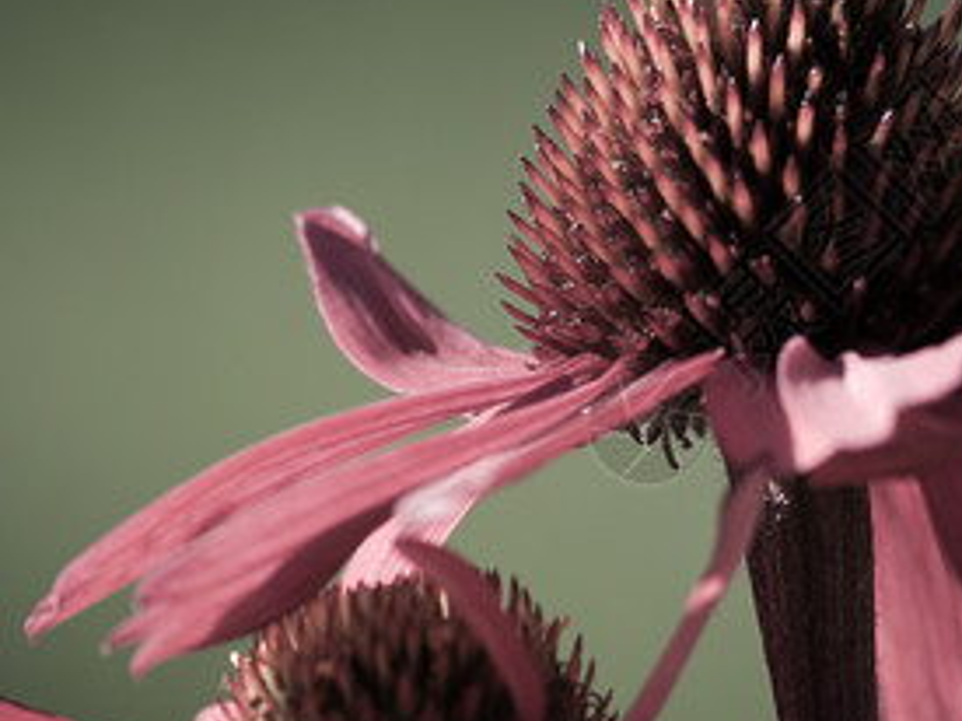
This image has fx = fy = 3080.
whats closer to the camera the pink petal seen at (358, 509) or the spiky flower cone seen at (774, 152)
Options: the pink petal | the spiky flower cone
the pink petal
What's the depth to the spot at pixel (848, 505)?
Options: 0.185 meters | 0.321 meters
0.185 meters
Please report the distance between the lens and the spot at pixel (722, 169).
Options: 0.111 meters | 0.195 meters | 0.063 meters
0.195 meters
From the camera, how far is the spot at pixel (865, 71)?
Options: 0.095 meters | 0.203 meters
0.203 meters
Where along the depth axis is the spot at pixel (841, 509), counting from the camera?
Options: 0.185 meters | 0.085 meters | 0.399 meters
0.185 meters
